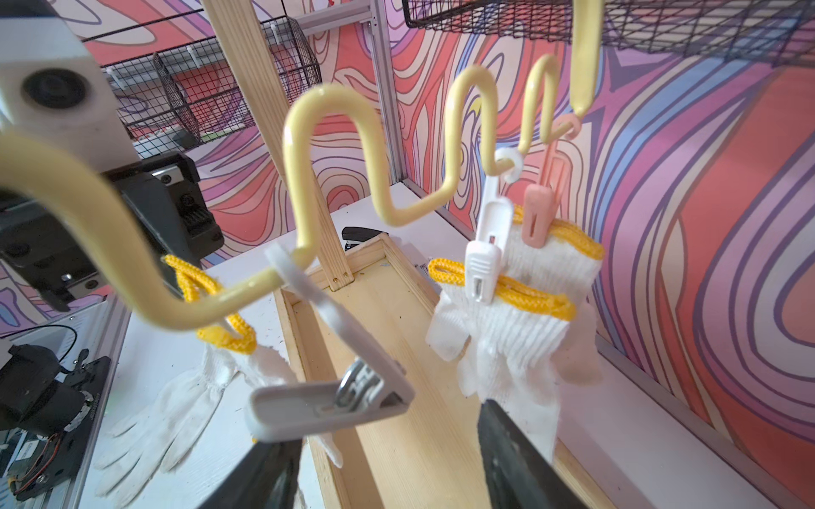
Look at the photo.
Find the distance between the orange clip located at <544, 193> and the camera. (in inches) Answer in JSON.
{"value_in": 6.1}

Judging by the image, how wide do you think the white clip located at <485, 250> is? (in inches) Answer in JSON.
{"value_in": 0.6}

Camera-to-white clip located at <485, 250> range? (in inches) Answer in JSON.
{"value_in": 5.1}

What would a ruler say the white clip located at <485, 250> is, lengthwise? (in inches) Answer in JSON.
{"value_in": 2.0}

